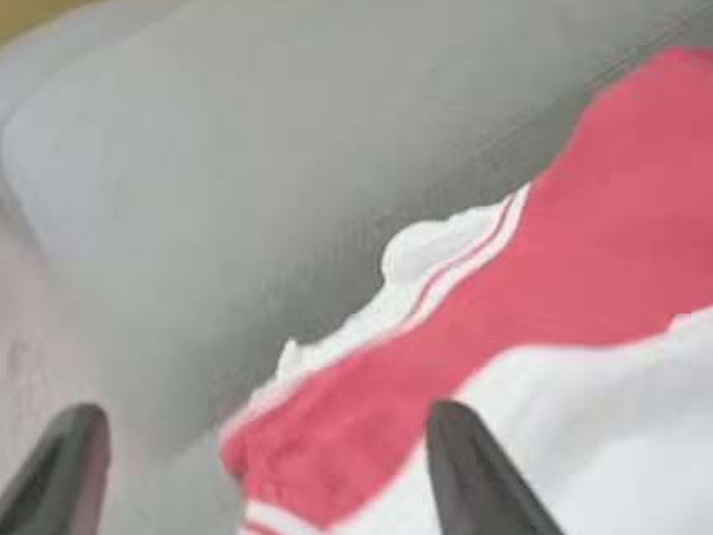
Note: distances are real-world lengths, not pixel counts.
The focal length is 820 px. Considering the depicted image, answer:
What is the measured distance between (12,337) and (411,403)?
137.0 centimetres

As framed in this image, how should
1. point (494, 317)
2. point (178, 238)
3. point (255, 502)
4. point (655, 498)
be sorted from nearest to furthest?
1. point (655, 498)
2. point (255, 502)
3. point (494, 317)
4. point (178, 238)

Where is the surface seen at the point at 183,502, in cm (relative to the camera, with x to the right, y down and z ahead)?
(-5.4, 7.4, 24.7)

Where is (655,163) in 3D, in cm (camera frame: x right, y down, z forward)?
(8.9, -3.0, 26.1)

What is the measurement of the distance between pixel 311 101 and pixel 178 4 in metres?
1.044

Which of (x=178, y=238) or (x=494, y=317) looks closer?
(x=494, y=317)

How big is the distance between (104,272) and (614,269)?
399 millimetres

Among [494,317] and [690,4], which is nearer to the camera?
[494,317]

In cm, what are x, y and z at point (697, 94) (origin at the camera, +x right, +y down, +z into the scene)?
(10.2, -5.1, 26.6)

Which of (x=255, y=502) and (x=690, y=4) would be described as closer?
(x=255, y=502)

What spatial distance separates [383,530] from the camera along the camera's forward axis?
0.633 ft

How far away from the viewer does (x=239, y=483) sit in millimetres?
243

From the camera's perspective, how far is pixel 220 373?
1.438 ft

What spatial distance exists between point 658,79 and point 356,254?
0.203 m

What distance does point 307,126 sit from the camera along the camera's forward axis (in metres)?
0.555

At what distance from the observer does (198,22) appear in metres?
1.058

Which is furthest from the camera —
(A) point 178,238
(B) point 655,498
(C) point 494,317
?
(A) point 178,238

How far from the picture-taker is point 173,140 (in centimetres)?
65.8

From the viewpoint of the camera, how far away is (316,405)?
0.245 metres

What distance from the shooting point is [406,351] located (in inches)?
9.92

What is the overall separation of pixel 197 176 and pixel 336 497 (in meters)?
0.399

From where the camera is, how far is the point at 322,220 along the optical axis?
0.467 metres

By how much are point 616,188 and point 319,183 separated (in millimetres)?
252
